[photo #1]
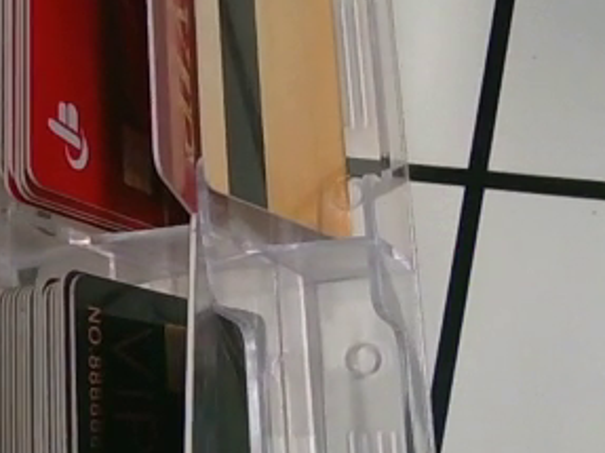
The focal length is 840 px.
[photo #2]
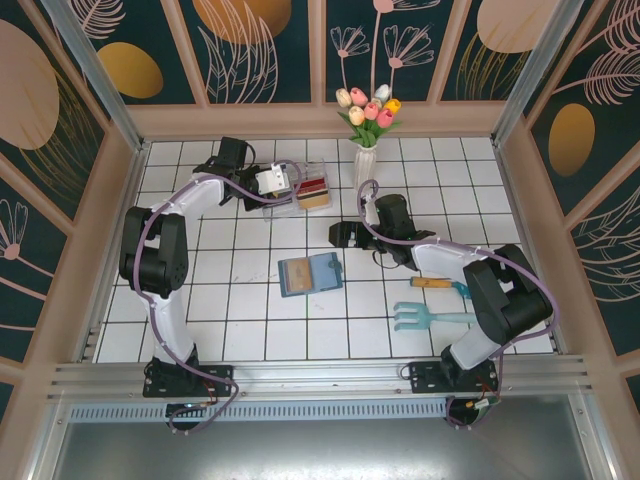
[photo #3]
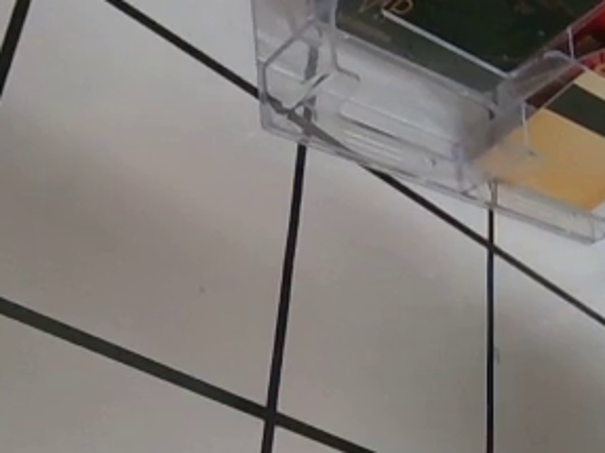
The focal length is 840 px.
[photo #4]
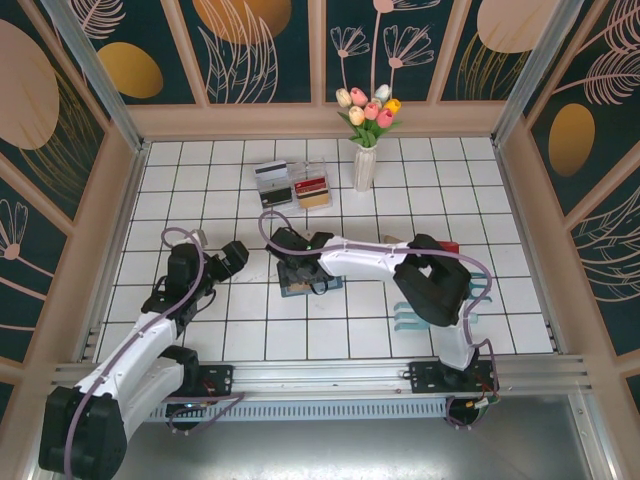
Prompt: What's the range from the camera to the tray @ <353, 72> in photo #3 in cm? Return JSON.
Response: {"result_cm": 30.4}

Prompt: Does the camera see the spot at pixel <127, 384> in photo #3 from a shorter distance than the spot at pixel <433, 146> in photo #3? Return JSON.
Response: {"result": true}

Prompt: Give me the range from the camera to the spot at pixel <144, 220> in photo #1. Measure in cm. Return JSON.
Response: {"result_cm": 13.6}

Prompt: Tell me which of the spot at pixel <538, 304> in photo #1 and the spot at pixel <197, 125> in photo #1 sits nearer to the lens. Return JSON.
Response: {"result": "spot at pixel <197, 125> in photo #1"}

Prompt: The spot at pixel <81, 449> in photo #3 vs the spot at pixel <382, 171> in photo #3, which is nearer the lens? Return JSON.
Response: {"result": "spot at pixel <81, 449> in photo #3"}

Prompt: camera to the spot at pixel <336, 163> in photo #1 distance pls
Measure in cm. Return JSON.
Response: {"result_cm": 17.4}

